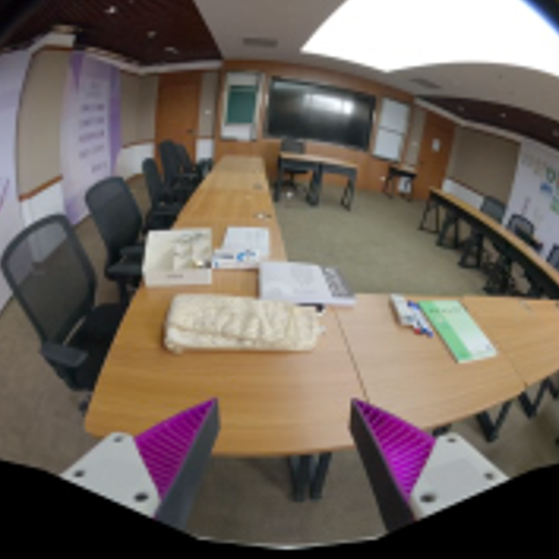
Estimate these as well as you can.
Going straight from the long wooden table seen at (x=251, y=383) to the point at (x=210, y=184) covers 5 ft.
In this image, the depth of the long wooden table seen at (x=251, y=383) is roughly 2 ft.
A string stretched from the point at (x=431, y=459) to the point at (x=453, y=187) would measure 26 ft.
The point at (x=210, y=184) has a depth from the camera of 6 ft.
